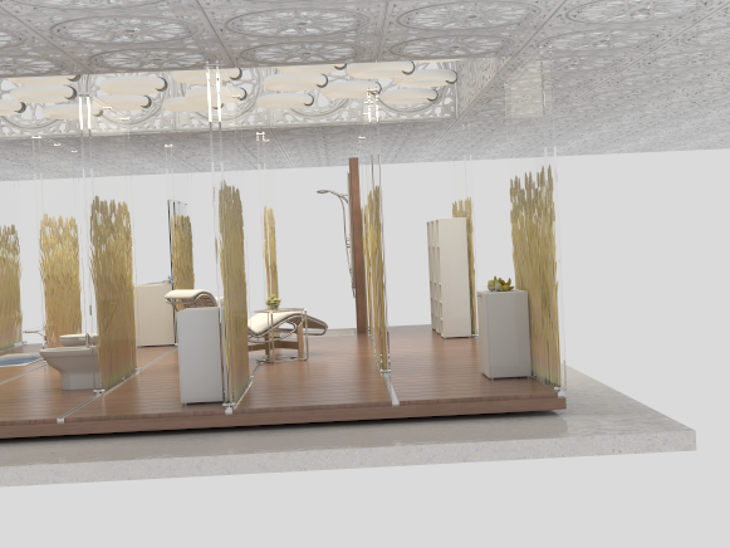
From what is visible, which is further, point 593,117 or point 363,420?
point 593,117

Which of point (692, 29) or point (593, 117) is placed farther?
point (593, 117)

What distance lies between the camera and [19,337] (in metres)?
15.8

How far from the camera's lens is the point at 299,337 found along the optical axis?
1215 cm

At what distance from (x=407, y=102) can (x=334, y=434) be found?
7.26 m

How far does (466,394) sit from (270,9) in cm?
324

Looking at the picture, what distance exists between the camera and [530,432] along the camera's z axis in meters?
7.67

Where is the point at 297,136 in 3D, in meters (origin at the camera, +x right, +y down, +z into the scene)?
(-0.97, -1.96, 15.87)

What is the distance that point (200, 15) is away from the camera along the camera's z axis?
7585 millimetres

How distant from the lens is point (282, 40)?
8.63 meters

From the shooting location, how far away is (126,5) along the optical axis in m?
7.20

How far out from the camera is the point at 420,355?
11.8 metres

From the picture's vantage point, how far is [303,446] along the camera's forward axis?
7.55 meters

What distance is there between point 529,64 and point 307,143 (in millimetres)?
8558

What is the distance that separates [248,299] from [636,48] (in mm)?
4082

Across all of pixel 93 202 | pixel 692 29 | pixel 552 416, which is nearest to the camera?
pixel 552 416

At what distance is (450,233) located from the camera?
13.6 metres

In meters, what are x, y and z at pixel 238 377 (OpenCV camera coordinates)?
(-0.99, 0.81, 8.73)

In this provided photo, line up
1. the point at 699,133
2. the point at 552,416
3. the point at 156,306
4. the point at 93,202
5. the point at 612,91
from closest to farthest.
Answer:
the point at 552,416 → the point at 93,202 → the point at 612,91 → the point at 156,306 → the point at 699,133

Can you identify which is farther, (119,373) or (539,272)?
(119,373)

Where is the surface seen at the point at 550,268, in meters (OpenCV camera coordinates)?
(1.40, -0.04, 8.38)

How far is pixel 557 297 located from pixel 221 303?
254 centimetres

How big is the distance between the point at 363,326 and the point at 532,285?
6297mm
